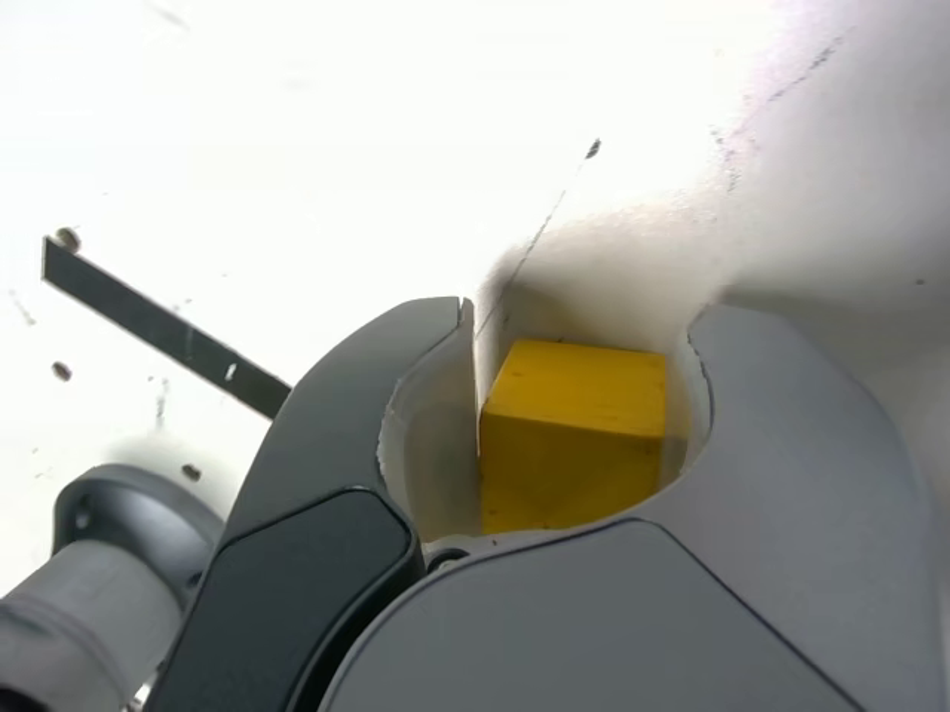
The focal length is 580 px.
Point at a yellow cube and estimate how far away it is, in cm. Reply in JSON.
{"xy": [572, 423], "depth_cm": 12.3}
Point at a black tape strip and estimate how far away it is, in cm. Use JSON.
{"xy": [202, 355], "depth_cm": 20.7}
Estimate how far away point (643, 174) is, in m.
0.136
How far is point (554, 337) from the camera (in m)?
0.162
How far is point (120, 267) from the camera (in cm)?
20.0
